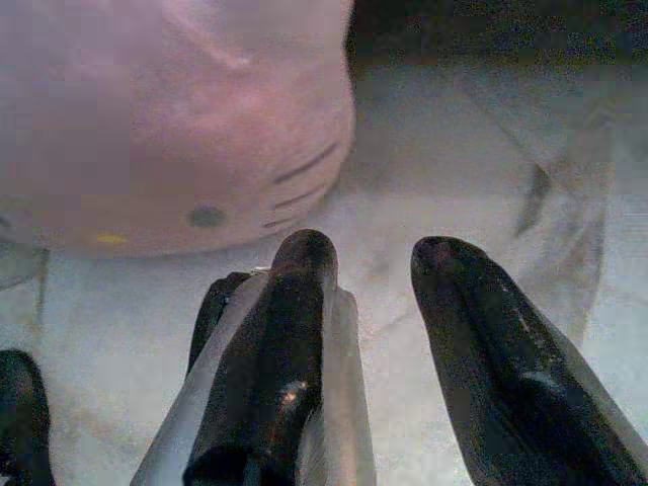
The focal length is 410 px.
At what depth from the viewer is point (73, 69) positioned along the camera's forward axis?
0.720 feet

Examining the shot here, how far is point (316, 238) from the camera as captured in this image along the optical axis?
0.309ft

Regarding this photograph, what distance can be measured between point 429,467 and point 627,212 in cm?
42.4

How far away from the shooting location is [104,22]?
0.21m

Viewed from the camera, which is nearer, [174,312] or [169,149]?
[169,149]

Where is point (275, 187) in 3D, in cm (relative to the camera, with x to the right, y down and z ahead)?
(-3.5, -4.4, 34.3)

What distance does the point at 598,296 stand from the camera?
20.41 inches

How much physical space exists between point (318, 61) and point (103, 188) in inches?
6.83

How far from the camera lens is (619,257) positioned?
1.735ft

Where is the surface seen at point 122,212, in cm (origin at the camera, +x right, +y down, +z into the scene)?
(-15.1, -2.1, 31.5)

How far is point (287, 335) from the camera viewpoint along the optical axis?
0.196 feet

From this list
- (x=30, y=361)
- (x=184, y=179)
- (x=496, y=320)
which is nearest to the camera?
(x=496, y=320)

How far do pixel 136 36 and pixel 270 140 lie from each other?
0.10 metres

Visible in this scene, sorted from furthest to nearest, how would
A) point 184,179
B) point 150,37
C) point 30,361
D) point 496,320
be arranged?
1. point 30,361
2. point 184,179
3. point 150,37
4. point 496,320

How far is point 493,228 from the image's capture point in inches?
20.74

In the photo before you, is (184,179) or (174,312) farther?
(174,312)

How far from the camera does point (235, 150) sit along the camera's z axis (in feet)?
0.92

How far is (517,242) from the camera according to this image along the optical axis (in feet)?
1.72

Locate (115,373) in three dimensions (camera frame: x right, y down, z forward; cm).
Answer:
(-23.5, 15.6, 47.5)

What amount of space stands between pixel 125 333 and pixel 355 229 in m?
0.30

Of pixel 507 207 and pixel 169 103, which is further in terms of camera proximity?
pixel 507 207

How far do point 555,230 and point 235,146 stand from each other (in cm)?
45.2
